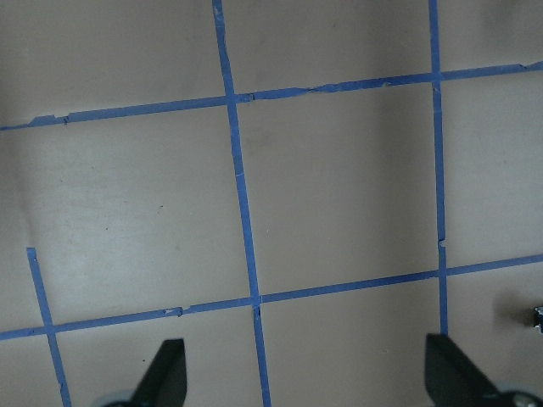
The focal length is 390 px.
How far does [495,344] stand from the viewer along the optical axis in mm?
527

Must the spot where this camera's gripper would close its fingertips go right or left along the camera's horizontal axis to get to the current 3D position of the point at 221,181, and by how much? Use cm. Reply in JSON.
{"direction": "left", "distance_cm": 7.2}

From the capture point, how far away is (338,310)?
0.499m

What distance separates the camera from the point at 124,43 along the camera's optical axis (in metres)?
0.421

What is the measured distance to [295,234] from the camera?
0.476m

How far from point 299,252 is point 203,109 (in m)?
0.202

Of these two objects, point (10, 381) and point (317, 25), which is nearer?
point (317, 25)

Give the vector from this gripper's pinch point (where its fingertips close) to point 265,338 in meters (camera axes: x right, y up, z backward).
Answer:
(-0.021, -0.113, -0.337)

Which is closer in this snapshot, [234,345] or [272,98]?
[272,98]

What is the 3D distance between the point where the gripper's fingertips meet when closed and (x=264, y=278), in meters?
0.325

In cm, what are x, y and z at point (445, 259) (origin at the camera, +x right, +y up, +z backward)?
(21.8, -7.0, -49.9)

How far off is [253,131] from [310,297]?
0.704 ft

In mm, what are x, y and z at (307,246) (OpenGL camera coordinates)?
(42, -52, -480)

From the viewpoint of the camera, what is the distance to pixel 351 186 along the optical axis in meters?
0.471

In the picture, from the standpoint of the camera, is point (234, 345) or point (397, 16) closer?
point (397, 16)

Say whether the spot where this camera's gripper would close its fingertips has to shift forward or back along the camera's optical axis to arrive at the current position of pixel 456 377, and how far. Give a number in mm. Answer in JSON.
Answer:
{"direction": "back", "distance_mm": 42}

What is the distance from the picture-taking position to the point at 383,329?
0.509 metres

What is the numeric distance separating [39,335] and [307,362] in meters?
0.329

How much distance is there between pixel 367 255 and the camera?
48.9 centimetres

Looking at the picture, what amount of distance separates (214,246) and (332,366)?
222 millimetres

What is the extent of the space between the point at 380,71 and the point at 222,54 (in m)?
0.179

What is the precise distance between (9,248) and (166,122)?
23.1 centimetres

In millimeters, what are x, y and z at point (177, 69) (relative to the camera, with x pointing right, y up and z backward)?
(-104, 147, -430)

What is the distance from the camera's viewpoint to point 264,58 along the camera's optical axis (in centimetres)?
43.6

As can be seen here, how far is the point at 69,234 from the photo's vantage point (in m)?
0.452
